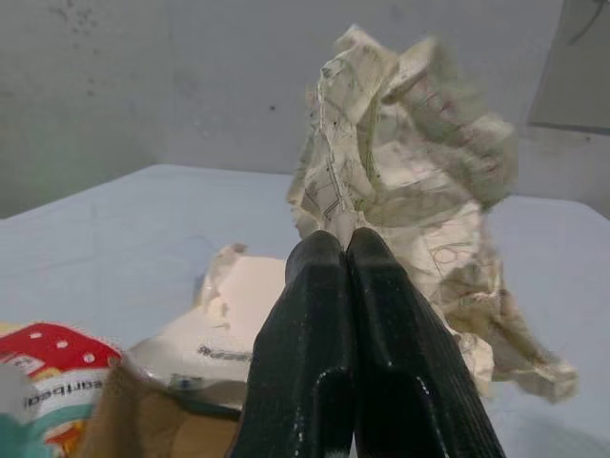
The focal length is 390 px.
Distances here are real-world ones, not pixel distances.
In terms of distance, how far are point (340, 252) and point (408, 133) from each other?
0.08 metres

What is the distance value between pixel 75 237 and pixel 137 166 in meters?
0.47

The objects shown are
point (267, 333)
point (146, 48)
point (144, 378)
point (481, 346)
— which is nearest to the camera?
point (267, 333)

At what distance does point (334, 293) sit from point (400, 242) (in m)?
0.08

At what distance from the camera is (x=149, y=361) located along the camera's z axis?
0.699 feet

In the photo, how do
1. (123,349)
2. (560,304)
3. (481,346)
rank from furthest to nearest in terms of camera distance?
(560,304) → (123,349) → (481,346)

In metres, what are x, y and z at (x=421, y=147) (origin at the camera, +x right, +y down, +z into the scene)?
(0.045, -0.030, 0.150)

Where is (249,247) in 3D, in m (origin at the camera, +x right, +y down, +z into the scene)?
(-0.059, 0.024, 0.413)

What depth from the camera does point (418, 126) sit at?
149 mm

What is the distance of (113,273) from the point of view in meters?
0.35

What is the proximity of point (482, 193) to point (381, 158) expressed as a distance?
4.3cm

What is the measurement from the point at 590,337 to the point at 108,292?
0.39 metres

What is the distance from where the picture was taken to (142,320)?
287 millimetres

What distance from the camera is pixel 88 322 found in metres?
0.28

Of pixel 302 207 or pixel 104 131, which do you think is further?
pixel 104 131

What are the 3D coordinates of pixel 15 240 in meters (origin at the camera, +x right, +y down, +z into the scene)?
(-0.299, 0.016, 0.399)

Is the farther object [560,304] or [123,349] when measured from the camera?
[560,304]

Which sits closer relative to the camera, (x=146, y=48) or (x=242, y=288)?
(x=242, y=288)

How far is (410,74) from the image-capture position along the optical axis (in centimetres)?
14.4

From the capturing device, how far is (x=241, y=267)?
33.4cm

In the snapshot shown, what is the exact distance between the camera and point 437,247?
0.453 ft

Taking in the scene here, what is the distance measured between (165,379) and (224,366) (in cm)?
3.1

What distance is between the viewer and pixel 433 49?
14.3 centimetres
